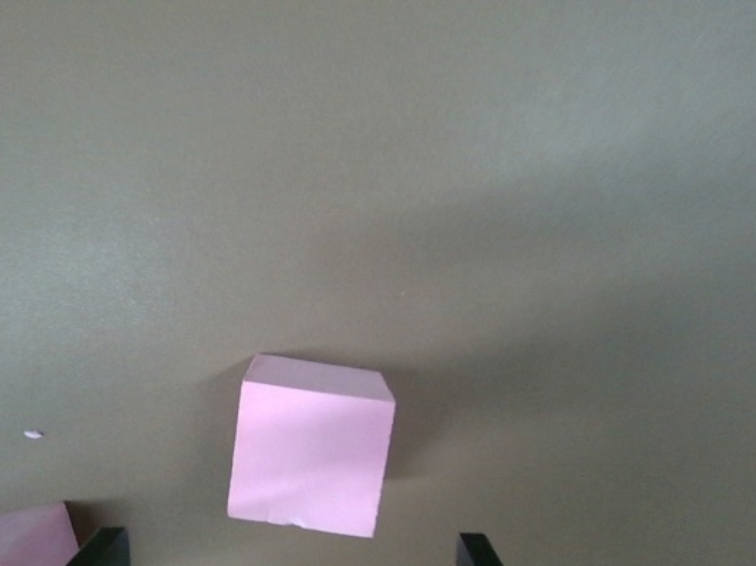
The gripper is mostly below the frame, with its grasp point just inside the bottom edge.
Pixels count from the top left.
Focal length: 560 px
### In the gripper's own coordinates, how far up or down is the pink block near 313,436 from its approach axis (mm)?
22 mm up

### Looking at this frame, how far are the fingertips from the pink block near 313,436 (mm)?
about 66 mm

